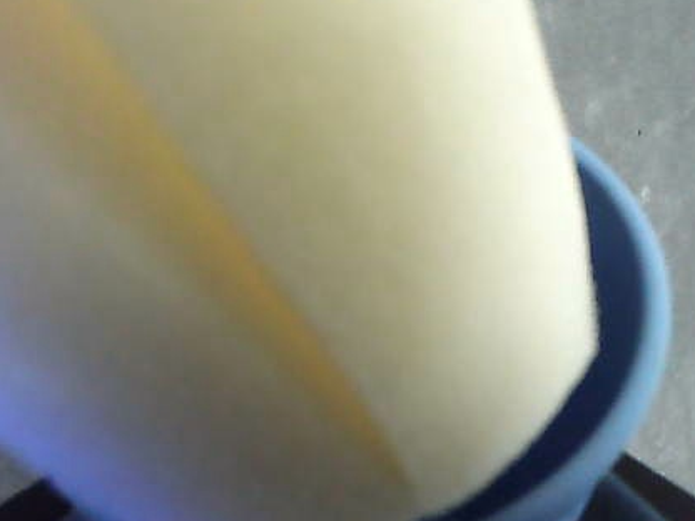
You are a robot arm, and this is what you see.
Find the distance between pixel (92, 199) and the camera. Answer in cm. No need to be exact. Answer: 7 cm
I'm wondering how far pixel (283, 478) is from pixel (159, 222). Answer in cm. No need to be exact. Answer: 3 cm
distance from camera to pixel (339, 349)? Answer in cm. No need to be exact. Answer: 8 cm
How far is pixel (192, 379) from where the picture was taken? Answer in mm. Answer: 75 mm
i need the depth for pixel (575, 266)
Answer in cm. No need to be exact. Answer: 10 cm
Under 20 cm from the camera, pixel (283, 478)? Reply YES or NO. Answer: YES
